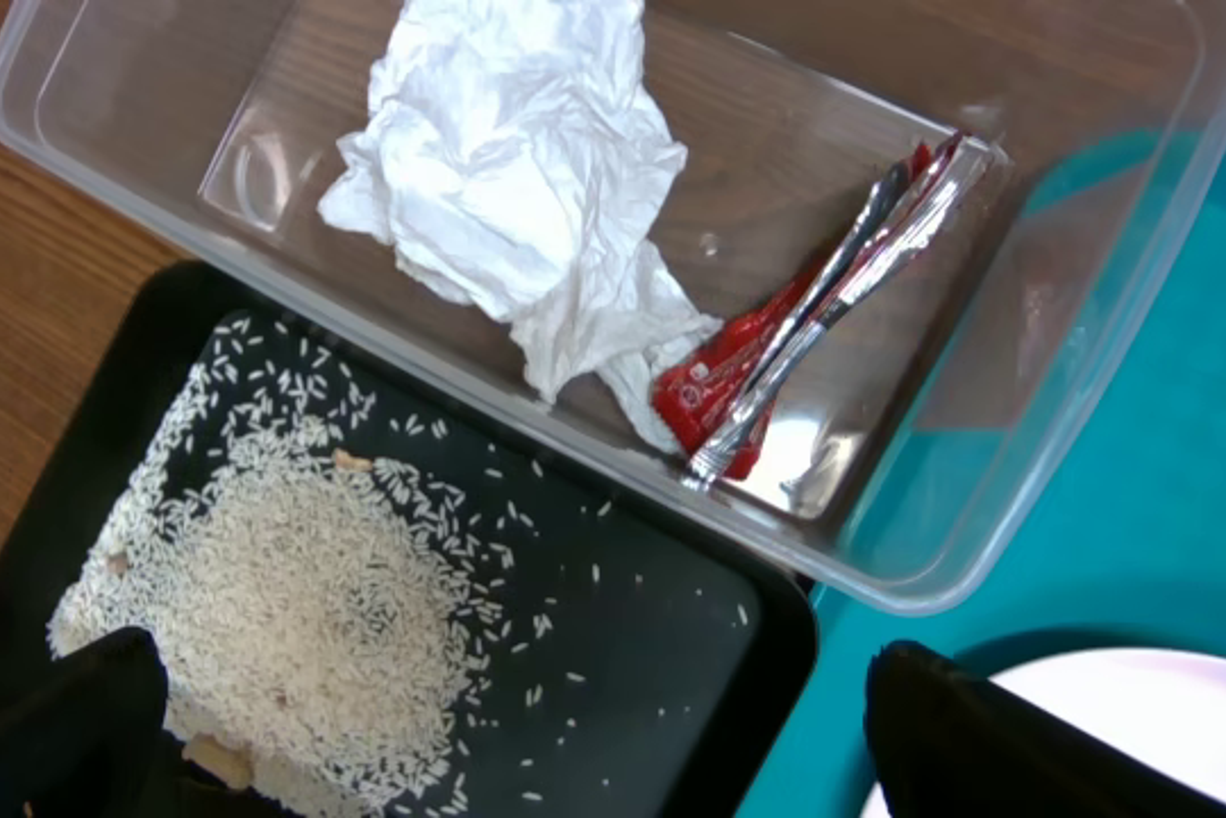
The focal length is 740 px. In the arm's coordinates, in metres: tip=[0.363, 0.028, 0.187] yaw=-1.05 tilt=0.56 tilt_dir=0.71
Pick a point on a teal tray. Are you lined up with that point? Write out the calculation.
Teal tray: pixel (1120, 569)
Going straight down, the gripper lands at: (574, 547)
Error right in the picture ≈ 0.194 m
Error up in the picture ≈ -0.004 m
Picture right, in the arm's axes = (cos(yaw), sin(yaw)) = (cos(-1.05), sin(-1.05)) = (0.498, -0.867)
Picture up, in the arm's axes = (-sin(yaw), cos(yaw)) = (0.867, 0.498)
Move = error right × picture right + error up × picture up = 0.194 × (0.498, -0.867) + (-0.004) × (0.867, 0.498) = (0.093, -0.170) m
Target = tip + move = (0.363, 0.028) + (0.093, -0.170) = (0.456, -0.142) m
Length of the move = √(0.093² + (-0.170)²) = 0.194 m
Lined up (within 0.02 m)? 0.194 ≥ 0.02, so no
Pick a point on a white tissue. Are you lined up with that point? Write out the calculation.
White tissue: pixel (514, 157)
Going straight down, the gripper lands at: (574, 547)
Error right in the picture ≈ -0.021 m
Error up in the picture ≈ 0.142 m
Picture right, in the arm's axes = (cos(yaw), sin(yaw)) = (cos(-1.05), sin(-1.05)) = (0.498, -0.867)
Picture up, in the arm's axes = (-sin(yaw), cos(yaw)) = (0.867, 0.498)
Move = error right × picture right + error up × picture up = -0.021 × (0.498, -0.867) + 0.142 × (0.867, 0.498) = (0.113, 0.089) m
Target = tip + move = (0.363, 0.028) + (0.113, 0.089) = (0.476, 0.117) m
Length of the move = √(0.113² + 0.089²) = 0.144 m
Lined up (within 0.02 m)? 0.144 ≥ 0.02, so no
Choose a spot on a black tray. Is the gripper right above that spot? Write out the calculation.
Black tray: pixel (650, 637)
Going straight down, the gripper lands at: (574, 547)
Error right in the picture ≈ 0.029 m
Error up in the picture ≈ -0.033 m
Picture right, in the arm's axes = (cos(yaw), sin(yaw)) = (cos(-1.05), sin(-1.05)) = (0.498, -0.867)
Picture up, in the arm's axes = (-sin(yaw), cos(yaw)) = (0.867, 0.498)
Move = error right × picture right + error up × picture up = 0.029 × (0.498, -0.867) + (-0.033) × (0.867, 0.498) = (-0.014, -0.042) m
Target = tip + move = (0.363, 0.028) + (-0.014, -0.042) = (0.349, -0.014) m
Length of the move = √((-0.014)² + (-0.042)²) = 0.044 m
Lined up (within 0.02 m)? 0.044 ≥ 0.02, so no
